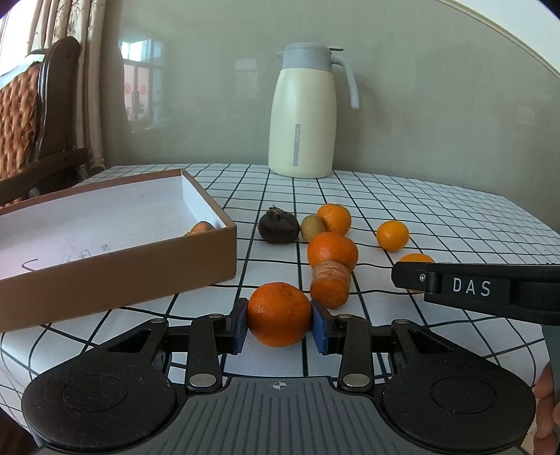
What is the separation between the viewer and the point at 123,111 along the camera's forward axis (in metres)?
0.547

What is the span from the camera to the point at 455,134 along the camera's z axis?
21.41 inches

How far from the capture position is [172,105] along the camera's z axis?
547mm

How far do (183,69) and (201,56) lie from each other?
53mm

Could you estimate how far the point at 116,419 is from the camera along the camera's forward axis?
39 millimetres

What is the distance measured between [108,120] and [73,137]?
11.4 cm

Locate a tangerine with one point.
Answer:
[279,313]

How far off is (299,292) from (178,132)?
1.963 feet

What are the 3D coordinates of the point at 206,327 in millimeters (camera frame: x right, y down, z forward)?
(-27, 32, 90)

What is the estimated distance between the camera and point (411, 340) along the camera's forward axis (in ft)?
0.249

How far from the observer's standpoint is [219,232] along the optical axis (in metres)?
0.182

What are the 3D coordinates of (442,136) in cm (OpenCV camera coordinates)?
(43.5, -28.0, 55.1)

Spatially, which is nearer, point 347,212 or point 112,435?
point 112,435

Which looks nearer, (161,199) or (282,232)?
(282,232)

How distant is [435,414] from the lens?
42mm

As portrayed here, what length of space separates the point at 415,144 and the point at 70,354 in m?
0.740

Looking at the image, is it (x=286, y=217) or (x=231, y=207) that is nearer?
(x=286, y=217)

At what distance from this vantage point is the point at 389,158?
1.944 ft
